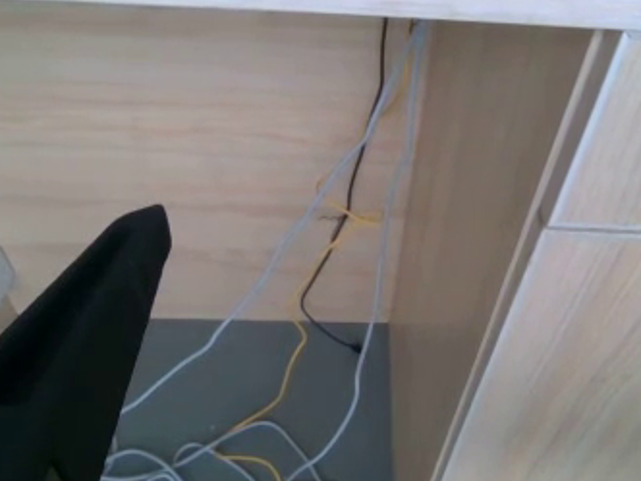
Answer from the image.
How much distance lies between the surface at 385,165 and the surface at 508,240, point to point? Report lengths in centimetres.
About 57.7 centimetres
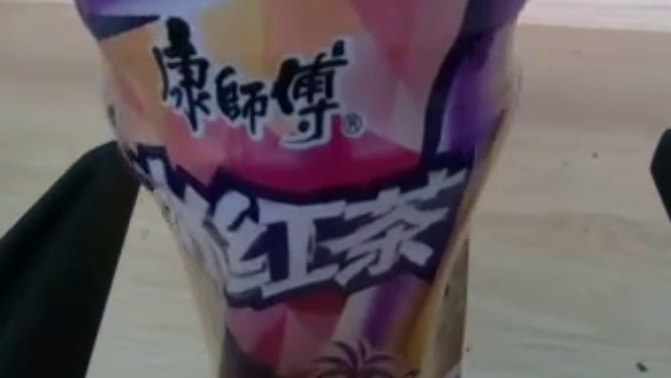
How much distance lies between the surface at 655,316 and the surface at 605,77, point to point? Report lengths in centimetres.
About 19.6 centimetres
